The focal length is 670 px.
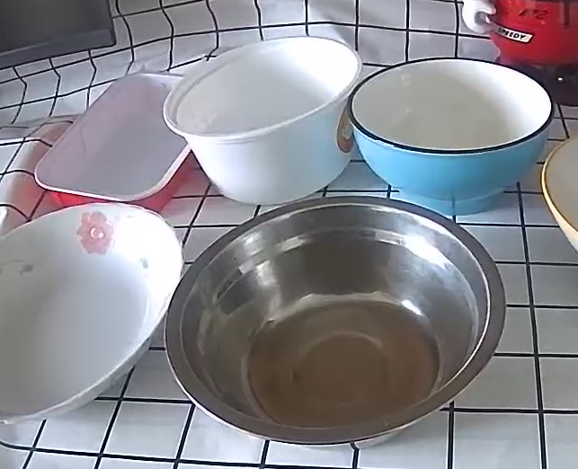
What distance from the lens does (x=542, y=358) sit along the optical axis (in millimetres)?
353

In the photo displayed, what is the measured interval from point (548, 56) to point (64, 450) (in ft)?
1.553

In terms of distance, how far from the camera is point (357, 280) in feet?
1.314

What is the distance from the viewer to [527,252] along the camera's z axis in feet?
1.385

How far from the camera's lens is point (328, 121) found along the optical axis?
1.496ft

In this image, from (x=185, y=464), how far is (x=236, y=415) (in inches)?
2.73

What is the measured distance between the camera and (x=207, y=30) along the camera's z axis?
0.656m

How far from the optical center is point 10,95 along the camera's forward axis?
72.7 cm

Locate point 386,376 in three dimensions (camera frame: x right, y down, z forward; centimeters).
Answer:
(5.4, 7.8, 36.2)

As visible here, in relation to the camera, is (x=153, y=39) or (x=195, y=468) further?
(x=153, y=39)

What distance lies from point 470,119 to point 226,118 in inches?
7.68

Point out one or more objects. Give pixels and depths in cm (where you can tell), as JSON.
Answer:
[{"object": "steel bowl", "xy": [337, 317], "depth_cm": 39.7}, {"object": "flowered white bowl", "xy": [49, 313], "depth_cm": 44.8}, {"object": "blue bowl", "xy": [449, 133]}, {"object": "red dish", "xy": [117, 151], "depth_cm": 58.5}, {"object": "tall white bowl", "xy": [270, 115]}]

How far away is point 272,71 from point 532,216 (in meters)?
0.242

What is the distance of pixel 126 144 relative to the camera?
0.594 meters

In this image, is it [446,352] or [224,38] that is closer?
[446,352]

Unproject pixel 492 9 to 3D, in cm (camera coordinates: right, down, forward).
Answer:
(15.9, -19.2, 51.7)

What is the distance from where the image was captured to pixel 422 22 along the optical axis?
617 millimetres

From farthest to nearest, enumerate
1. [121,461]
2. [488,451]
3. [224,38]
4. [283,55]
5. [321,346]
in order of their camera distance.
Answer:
[224,38] → [283,55] → [321,346] → [121,461] → [488,451]
